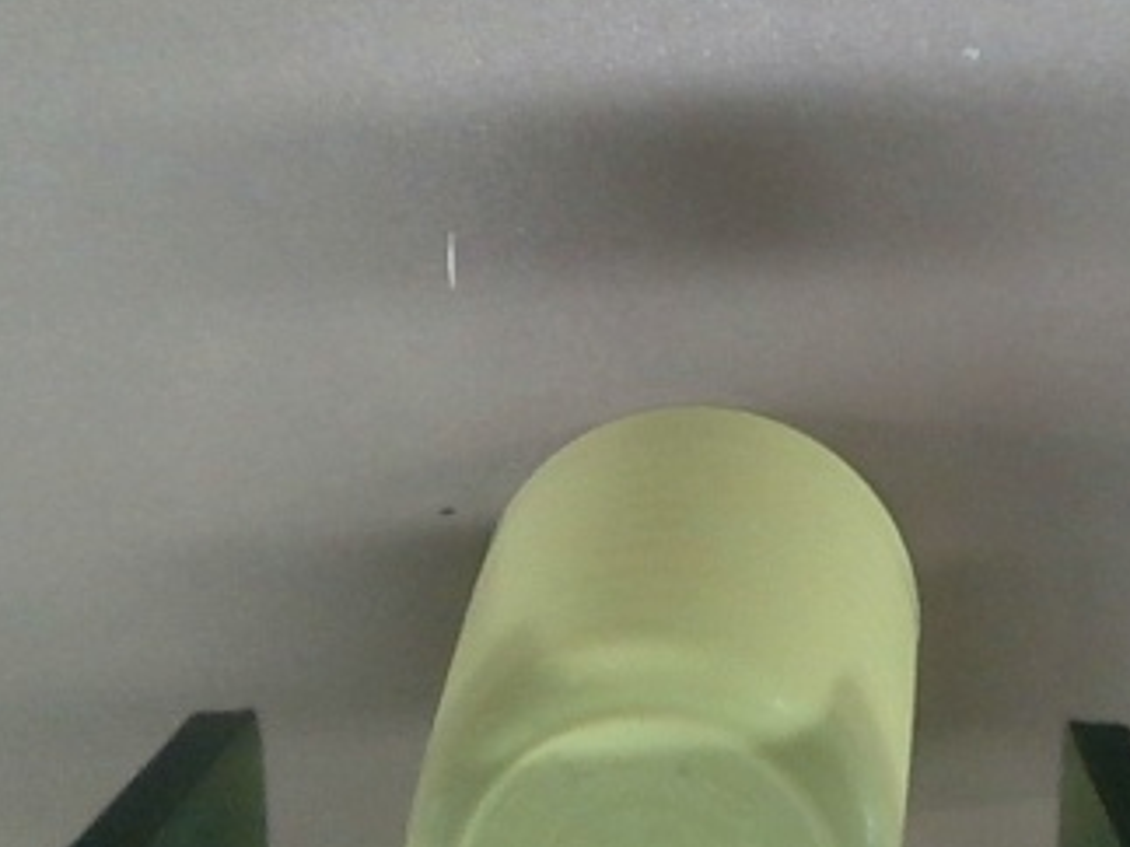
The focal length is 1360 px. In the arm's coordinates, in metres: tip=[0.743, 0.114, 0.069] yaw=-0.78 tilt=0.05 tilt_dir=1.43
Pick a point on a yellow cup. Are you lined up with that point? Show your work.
Yellow cup: pixel (662, 782)
Where the gripper would land: (675, 753)
Offset right in the image ≈ 0.000 m
Offset up in the image ≈ 0.004 m
Image right, in the arm's axes = (cos(yaw), sin(yaw)) = (cos(-0.78), sin(-0.78)) = (0.711, -0.703)
Image up, in the arm's axes = (-sin(yaw), cos(yaw)) = (0.703, 0.711)
Move = offset right * image right + offset up * image up = 0.000 * (0.711, -0.703) + 0.004 * (0.703, 0.711) = (0.003, 0.003) m
Goal = tip + move = (0.743, 0.114) + (0.003, 0.003) = (0.746, 0.117) m
Distance to move = sqrt(0.003^2 + 0.003^2) = 0.004 m
Lined up (within 0.02 m)? 0.004 < 0.02, so yes
